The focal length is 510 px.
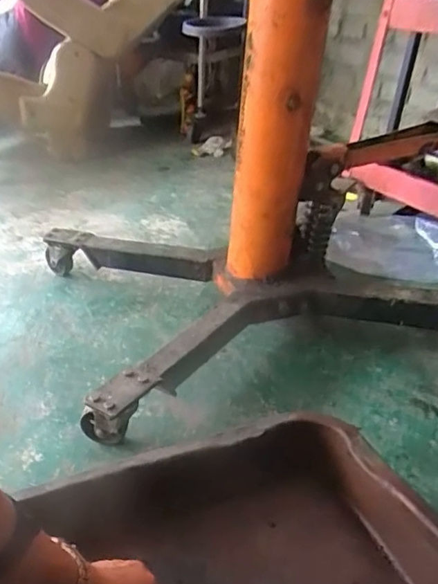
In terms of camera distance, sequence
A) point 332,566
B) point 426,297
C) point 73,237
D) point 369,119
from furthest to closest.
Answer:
point 369,119 → point 73,237 → point 426,297 → point 332,566

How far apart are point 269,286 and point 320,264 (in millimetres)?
142

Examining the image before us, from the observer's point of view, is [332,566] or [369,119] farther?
[369,119]

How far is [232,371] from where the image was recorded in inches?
36.42

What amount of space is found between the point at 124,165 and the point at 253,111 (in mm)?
994

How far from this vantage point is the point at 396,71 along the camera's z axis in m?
1.747

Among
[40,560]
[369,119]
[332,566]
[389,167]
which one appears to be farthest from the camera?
[369,119]

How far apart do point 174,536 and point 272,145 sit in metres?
0.626

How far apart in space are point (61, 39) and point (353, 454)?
1633 mm

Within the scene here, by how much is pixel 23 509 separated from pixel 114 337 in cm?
47.7

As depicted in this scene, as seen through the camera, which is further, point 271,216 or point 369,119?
point 369,119

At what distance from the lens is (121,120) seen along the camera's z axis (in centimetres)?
228.2

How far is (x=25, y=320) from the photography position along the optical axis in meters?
1.076

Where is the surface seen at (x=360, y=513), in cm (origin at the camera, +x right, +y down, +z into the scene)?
(17.8, 28.2, 64.5)

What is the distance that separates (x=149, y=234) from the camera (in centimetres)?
147.1

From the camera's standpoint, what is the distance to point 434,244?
1257mm

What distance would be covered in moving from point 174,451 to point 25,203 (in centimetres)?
120.9

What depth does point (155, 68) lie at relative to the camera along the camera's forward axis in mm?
2381

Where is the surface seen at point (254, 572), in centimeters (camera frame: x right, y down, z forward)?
(4.8, 34.0, 58.2)

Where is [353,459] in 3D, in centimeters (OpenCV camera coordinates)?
(16.6, 21.3, 65.4)

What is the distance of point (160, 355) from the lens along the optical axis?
31.61 inches

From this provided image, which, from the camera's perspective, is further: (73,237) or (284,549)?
(73,237)

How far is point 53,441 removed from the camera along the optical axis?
0.755 m
